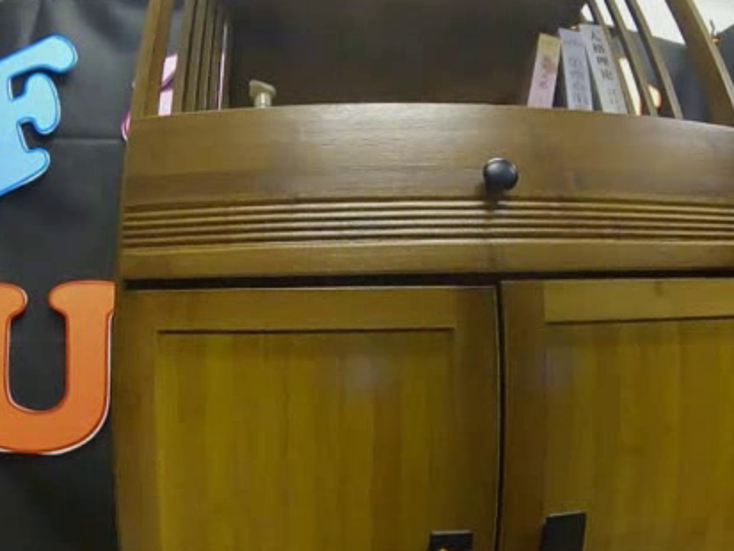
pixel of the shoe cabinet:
(x=450, y=445)
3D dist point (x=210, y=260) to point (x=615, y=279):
11 inches
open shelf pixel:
(x=395, y=22)
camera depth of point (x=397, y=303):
15 inches
